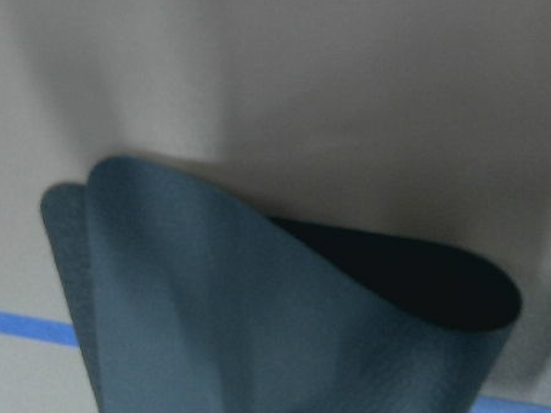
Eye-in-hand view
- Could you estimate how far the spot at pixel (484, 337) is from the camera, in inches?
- The depth is 4.3 in.
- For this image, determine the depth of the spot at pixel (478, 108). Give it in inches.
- Roughly 3.7 in from the viewpoint.
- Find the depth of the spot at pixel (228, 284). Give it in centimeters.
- 12.4 cm.
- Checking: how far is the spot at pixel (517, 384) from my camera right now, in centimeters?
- That's 13.2 cm.
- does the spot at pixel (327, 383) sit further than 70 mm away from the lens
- yep
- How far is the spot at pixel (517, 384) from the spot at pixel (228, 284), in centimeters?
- approx 7.2 cm
